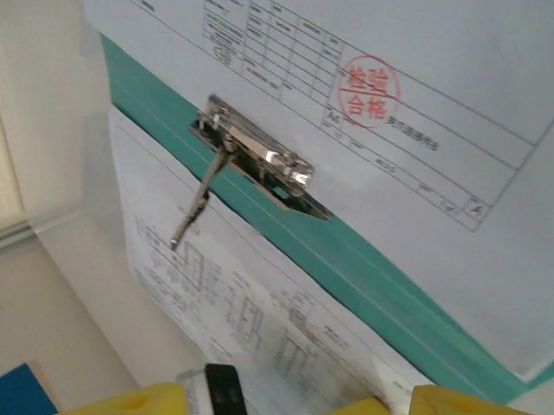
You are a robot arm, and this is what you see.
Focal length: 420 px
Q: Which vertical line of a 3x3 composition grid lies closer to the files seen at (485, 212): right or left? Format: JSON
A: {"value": "right"}
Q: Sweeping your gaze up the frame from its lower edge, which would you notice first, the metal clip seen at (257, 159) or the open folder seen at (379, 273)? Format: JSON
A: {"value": "the open folder"}
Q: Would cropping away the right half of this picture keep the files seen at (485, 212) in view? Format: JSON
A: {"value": "no"}
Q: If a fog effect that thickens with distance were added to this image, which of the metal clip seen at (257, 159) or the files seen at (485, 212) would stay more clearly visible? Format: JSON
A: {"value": "the files"}
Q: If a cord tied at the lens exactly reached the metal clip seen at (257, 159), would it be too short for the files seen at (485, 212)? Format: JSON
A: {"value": "no"}
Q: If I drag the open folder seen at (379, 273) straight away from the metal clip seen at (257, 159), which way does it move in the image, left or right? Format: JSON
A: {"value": "right"}
